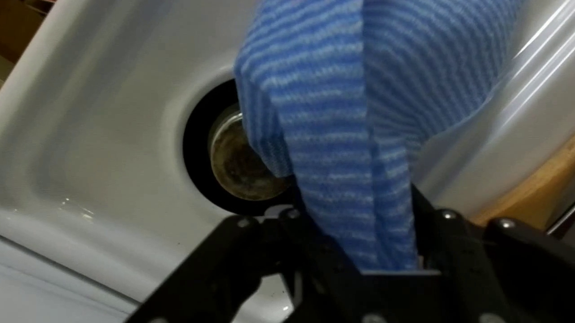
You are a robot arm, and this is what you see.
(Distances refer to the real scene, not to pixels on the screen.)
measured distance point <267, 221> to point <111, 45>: 5.7 inches
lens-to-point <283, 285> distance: 10.3 inches
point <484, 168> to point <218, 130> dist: 7.4 inches
